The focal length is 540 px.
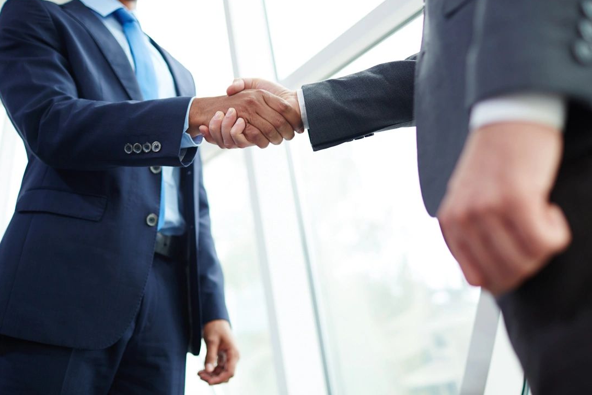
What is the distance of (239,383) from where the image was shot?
2955 mm

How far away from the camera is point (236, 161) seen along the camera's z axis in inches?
122

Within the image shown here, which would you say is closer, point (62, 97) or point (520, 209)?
point (520, 209)

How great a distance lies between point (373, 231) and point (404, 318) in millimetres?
346

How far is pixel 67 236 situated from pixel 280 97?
1.91 ft

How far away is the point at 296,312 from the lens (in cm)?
217

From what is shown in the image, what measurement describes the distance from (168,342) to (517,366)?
871mm

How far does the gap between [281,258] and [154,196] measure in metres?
0.98

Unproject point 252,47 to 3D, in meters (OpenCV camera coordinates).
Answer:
(-0.20, -0.69, 2.46)

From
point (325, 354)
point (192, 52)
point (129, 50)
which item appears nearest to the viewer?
point (129, 50)

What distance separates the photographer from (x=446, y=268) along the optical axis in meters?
1.77

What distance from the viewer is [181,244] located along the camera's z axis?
1.44 meters

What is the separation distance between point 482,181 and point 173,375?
108cm

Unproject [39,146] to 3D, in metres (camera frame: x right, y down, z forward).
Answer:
(-0.57, -0.11, 1.19)

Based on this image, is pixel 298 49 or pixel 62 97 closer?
pixel 62 97

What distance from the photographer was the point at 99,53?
4.59 ft

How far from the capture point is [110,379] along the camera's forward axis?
120cm

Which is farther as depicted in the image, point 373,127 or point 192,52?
point 192,52

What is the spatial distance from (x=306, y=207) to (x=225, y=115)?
123cm

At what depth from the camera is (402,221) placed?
1947 mm

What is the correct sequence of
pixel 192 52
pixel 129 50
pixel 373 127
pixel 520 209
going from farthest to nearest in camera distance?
pixel 192 52, pixel 129 50, pixel 373 127, pixel 520 209

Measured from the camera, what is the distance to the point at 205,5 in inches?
122

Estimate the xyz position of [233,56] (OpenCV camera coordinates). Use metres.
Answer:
(-0.28, -0.64, 2.43)
